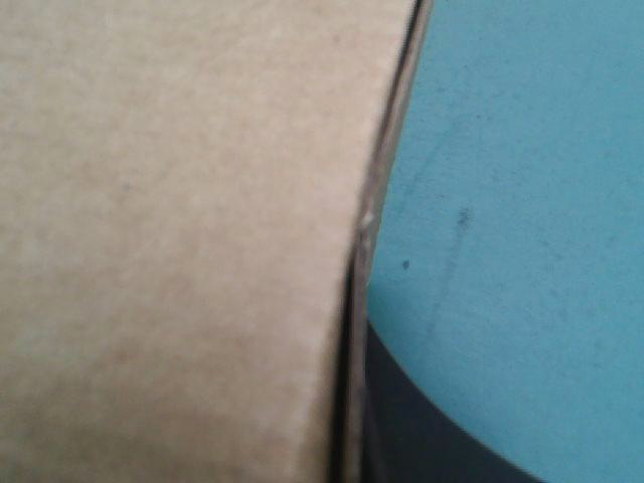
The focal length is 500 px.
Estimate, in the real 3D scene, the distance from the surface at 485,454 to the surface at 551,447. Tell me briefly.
0.178 m
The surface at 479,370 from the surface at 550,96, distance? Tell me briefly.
approx 0.145 m
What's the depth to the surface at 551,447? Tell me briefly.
Roughly 0.213 m.
